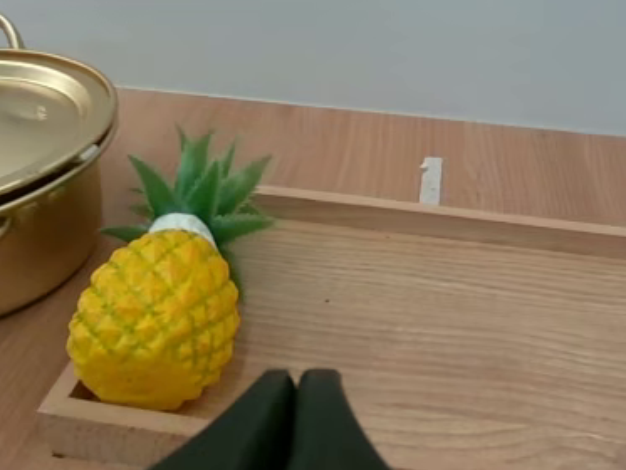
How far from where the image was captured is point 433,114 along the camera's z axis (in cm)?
47.4

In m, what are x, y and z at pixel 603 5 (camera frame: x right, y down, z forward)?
(0.189, -0.149, 0.403)

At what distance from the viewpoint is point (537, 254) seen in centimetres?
33.2

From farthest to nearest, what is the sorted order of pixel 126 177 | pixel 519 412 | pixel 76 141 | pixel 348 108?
pixel 348 108
pixel 126 177
pixel 76 141
pixel 519 412

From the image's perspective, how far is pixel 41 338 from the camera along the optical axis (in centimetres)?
30.3

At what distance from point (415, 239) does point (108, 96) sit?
17.2cm

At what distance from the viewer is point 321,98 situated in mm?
485

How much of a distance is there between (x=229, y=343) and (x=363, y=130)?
0.820 feet

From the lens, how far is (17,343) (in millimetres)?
302

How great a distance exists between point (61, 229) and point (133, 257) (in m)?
0.081

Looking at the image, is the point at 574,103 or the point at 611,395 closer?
the point at 611,395

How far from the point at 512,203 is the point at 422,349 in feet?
0.471

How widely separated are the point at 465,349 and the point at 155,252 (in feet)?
0.448

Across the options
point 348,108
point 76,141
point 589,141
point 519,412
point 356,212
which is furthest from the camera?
point 348,108

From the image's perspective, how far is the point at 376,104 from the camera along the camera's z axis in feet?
1.572

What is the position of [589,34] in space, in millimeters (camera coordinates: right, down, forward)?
(185, -134, 415)

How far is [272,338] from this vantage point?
0.289 m

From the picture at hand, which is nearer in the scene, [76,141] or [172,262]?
[172,262]

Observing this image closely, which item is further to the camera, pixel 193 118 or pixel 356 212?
pixel 193 118

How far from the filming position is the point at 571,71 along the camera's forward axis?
43.3cm

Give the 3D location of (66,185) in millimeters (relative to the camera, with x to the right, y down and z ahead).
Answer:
(-105, -21, 289)

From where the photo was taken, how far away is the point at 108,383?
23.4 cm

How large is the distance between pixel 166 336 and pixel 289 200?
0.473 ft
